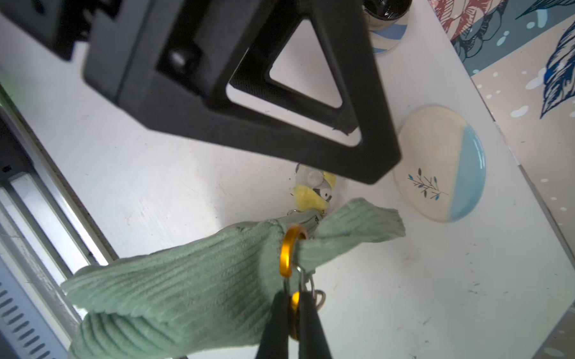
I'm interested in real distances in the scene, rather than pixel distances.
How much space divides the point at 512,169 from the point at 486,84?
0.183m

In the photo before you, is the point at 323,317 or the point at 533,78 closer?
the point at 323,317

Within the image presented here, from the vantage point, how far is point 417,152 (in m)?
0.401

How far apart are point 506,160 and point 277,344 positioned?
0.623 m

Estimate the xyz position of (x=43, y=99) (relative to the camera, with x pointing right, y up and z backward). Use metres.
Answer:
(-0.331, 0.101, -0.300)

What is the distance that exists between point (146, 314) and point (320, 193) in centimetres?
24.0

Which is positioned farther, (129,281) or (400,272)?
(400,272)

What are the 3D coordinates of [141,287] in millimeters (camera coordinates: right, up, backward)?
(-70, -48, -104)

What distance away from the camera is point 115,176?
30.8 centimetres

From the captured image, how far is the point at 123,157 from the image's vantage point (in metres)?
0.312

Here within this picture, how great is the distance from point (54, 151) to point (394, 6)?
56.4 cm

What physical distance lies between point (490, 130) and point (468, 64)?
5.73 inches

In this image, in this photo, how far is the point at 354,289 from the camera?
1.194ft

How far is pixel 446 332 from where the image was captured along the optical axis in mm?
393

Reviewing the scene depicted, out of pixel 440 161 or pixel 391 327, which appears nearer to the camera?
pixel 391 327

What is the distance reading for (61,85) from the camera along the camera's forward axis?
1.000ft

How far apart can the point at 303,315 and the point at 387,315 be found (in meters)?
0.383

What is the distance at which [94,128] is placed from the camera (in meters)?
0.308

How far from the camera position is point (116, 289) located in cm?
10.5

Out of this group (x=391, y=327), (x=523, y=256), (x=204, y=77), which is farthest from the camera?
(x=523, y=256)

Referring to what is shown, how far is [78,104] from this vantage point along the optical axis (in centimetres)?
30.7

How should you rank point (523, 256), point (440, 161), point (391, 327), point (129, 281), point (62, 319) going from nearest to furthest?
point (129, 281)
point (62, 319)
point (391, 327)
point (440, 161)
point (523, 256)

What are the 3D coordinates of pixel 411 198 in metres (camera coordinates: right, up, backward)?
(0.229, -0.033, -0.391)
